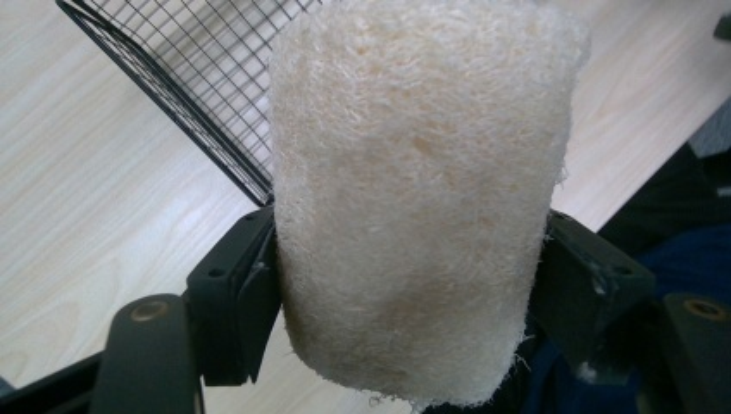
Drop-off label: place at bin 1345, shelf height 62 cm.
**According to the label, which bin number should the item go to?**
The item should go to bin 1345.

**Say which is more distant from the camera: point [85, 100] or point [385, 363].**
Point [85, 100].

**is point [692, 42] more distant from the lens than the loofah sponge at [418, 199]**
Yes.

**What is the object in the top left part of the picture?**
A black wire mesh basket

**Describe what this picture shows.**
A black gripper holds a pale, fibrous loofah sponge above a light wooden surface, with a black wire basket nearby.

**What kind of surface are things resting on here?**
They are on a light-coloured surface with a wood grain.

**Is point [335, 390] farther from the camera than point [369, 209], or is it the other way around?**
Point [335, 390].

